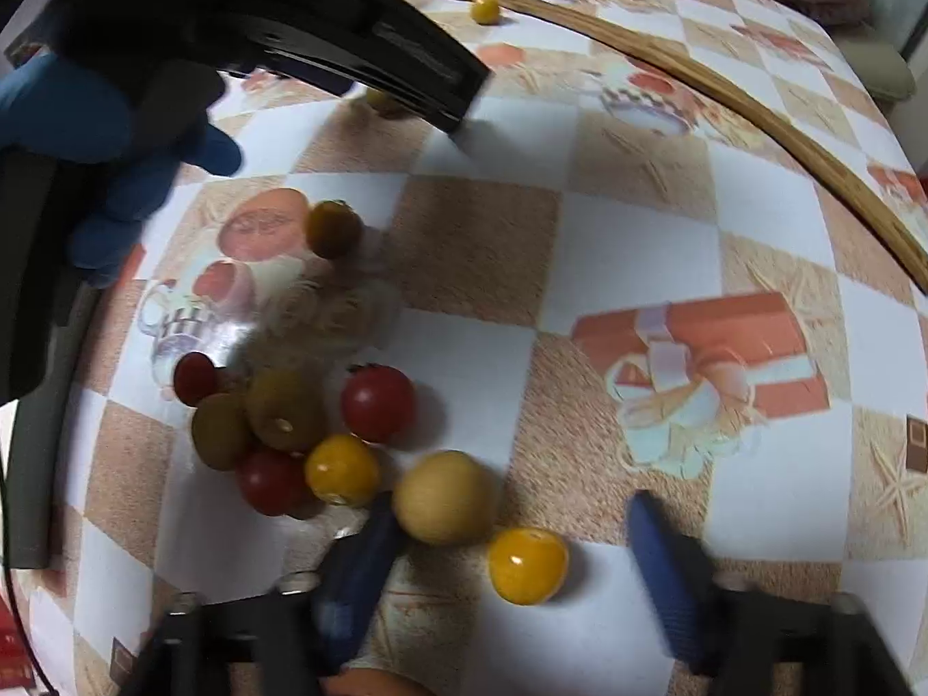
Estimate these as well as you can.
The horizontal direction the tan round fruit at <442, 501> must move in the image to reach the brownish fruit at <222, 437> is left.
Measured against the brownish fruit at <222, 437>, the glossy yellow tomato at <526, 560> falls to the right in the image.
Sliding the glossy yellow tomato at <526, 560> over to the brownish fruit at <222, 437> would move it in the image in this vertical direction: up.
